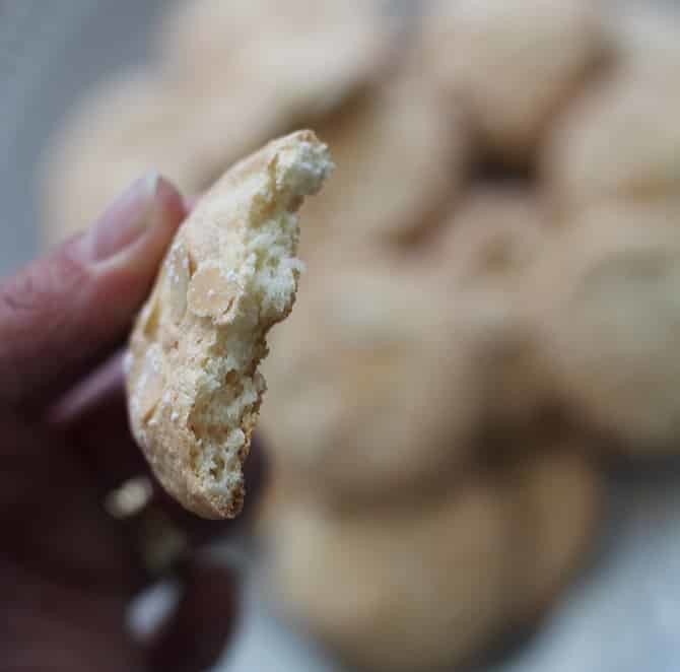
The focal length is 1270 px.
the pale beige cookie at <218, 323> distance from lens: 0.163 m
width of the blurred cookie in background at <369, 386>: 0.058 m
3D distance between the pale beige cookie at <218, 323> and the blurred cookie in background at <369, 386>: 0.142 m
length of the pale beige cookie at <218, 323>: 0.048 m
